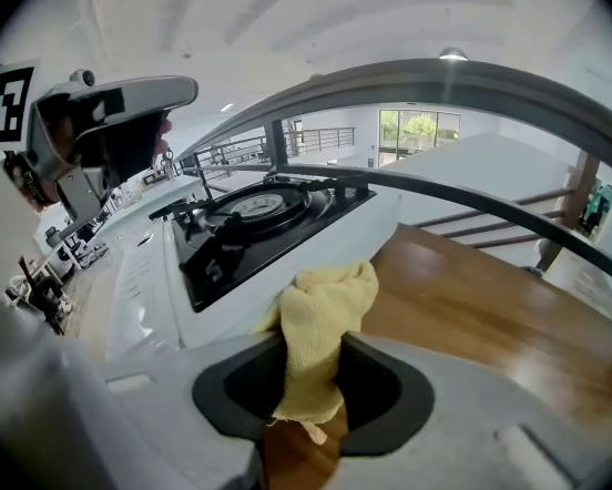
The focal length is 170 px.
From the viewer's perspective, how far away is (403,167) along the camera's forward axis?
1.531 m

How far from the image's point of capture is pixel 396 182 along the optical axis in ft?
1.110

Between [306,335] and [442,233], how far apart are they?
6.655 ft

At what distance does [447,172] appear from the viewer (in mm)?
1216

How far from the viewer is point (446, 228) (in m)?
1.433

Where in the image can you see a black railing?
(465, 80)

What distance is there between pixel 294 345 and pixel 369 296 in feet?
0.190

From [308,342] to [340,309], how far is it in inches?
1.07

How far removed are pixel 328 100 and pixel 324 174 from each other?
0.666 ft

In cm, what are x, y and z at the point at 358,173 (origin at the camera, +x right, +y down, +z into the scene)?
(13.2, -18.3, 39.7)

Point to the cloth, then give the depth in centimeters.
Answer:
[317,324], 8.9 centimeters

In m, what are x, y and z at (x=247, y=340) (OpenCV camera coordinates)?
(-0.032, 0.052, 0.082)

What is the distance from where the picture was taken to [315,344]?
0.278 ft

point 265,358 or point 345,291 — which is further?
point 345,291

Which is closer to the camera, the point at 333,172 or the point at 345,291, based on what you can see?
the point at 345,291

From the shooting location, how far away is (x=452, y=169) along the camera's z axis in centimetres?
116.6

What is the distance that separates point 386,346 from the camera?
2.85 inches

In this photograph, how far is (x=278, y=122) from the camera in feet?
1.616

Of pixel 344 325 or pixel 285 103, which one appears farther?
pixel 285 103
